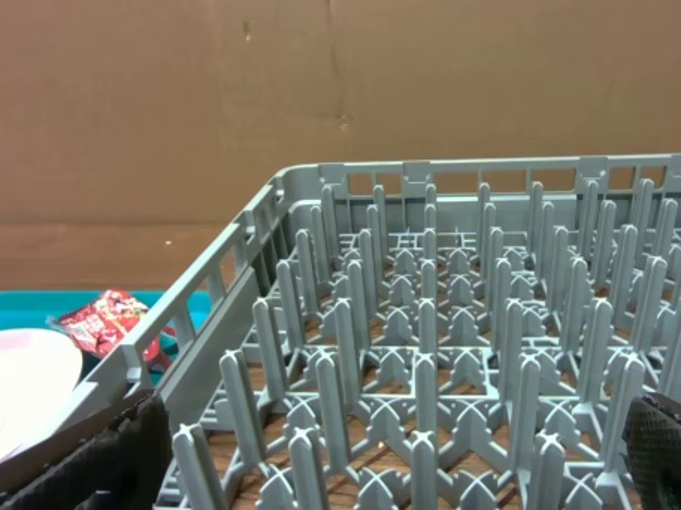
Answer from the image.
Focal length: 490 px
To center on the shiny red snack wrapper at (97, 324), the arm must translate left.
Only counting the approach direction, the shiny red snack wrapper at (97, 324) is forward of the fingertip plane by 0.27 m.
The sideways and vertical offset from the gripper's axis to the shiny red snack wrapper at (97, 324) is 0.26 m left and 0.16 m down.
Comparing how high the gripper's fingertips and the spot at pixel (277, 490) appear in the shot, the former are higher.
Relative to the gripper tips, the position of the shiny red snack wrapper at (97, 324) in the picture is higher.
